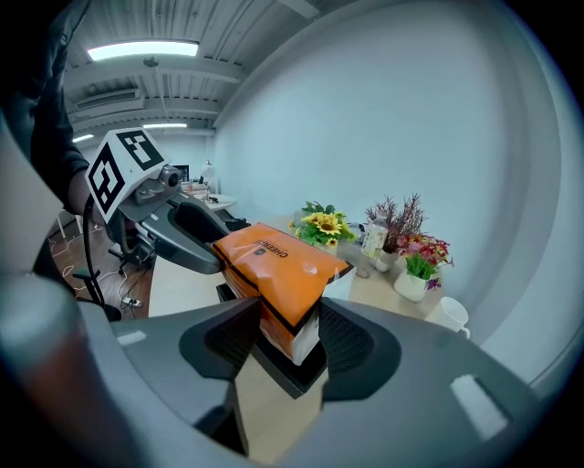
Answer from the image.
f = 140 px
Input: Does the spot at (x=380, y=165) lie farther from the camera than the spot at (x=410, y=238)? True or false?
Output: true
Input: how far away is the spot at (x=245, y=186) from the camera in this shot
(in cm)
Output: 215.2
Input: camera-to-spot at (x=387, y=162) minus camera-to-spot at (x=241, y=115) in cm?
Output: -134.5
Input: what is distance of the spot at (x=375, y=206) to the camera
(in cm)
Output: 73.2
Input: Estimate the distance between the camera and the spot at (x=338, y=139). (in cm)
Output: 82.6
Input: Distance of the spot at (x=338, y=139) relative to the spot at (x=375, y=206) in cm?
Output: 52.7
